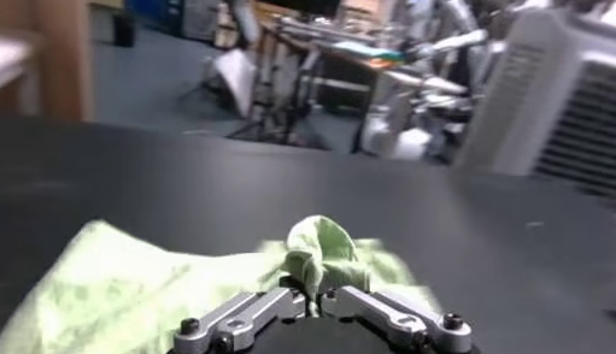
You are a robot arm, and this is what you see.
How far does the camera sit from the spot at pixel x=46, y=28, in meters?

about 1.076 m

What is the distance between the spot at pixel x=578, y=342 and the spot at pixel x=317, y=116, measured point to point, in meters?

about 3.467 m

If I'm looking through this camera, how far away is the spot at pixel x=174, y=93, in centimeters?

about 344.8 cm

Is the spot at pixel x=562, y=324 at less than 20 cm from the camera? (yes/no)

no

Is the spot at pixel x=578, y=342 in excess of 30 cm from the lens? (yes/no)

yes

